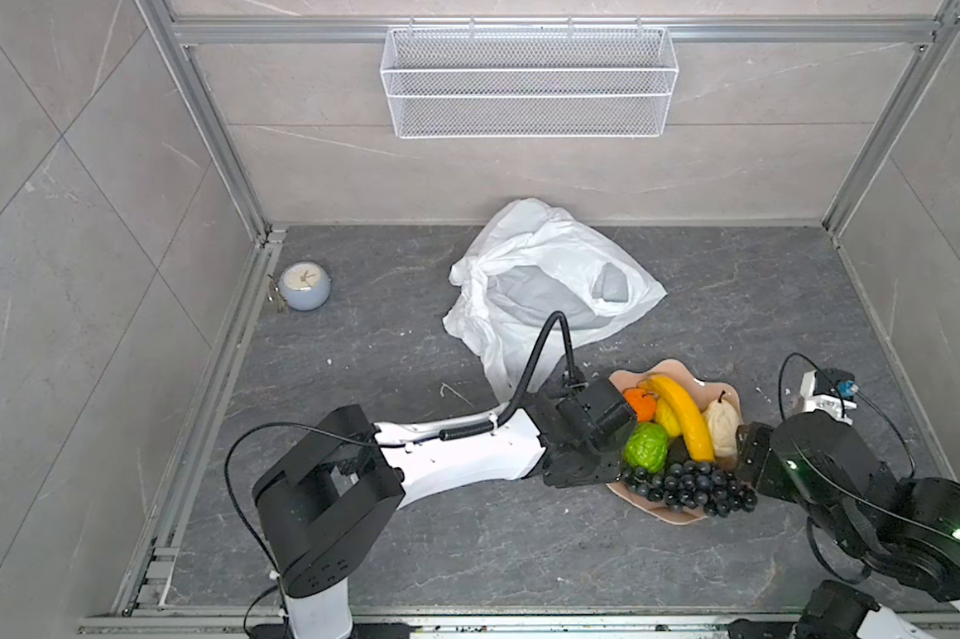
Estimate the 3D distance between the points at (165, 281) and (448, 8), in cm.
61.6
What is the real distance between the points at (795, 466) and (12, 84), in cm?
90.4
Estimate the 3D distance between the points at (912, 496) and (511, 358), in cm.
60.8
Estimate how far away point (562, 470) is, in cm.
64.9
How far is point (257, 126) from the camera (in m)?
1.09
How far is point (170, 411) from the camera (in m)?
0.98
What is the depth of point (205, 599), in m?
0.80
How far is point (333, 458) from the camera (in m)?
0.52
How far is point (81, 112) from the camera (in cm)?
76.9
